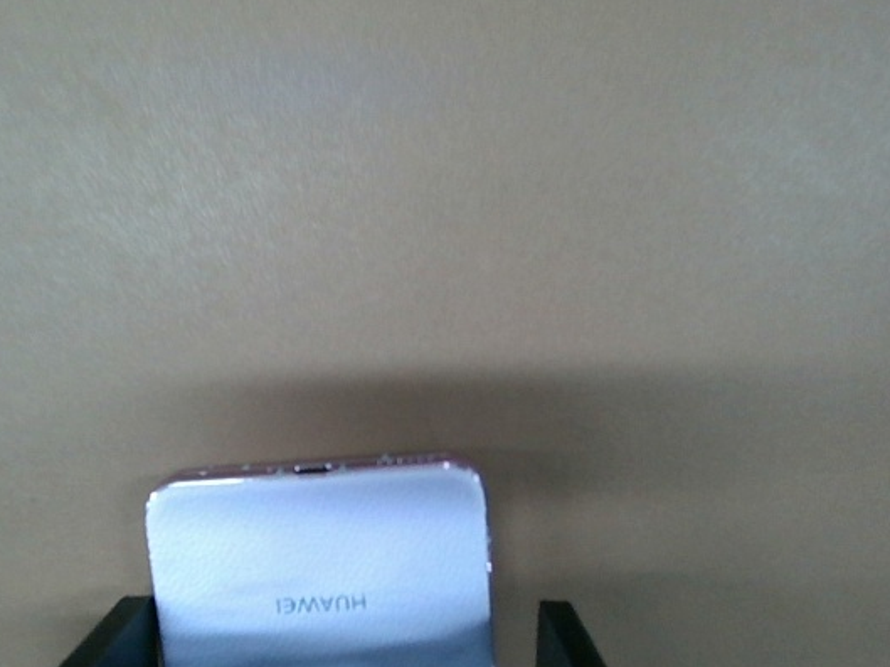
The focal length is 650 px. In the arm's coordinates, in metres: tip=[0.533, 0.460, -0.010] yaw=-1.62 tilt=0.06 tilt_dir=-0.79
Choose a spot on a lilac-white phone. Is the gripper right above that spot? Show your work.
Lilac-white phone: pixel (322, 586)
Going straight down, the gripper lands at: (353, 617)
Gap right in the picture ≈ -0.006 m
Gap up in the picture ≈ 0.019 m
Picture right, in the arm's axes = (cos(yaw), sin(yaw)) = (cos(-1.62), sin(-1.62)) = (-0.049, -0.999)
Picture up, in the arm's axes = (-sin(yaw), cos(yaw)) = (0.999, -0.049)
Move = gap right × picture right + gap up × picture up = -0.006 × (-0.049, -0.999) + 0.019 × (0.999, -0.049) = (0.019, 0.005) m
New position = tip + move = (0.533, 0.460) + (0.019, 0.005) = (0.552, 0.465) m
Distance to move = √(0.019² + 0.005²) = 0.01965 m
Lined up (within 0.02 m)? 0.01965 < 0.02, so yes
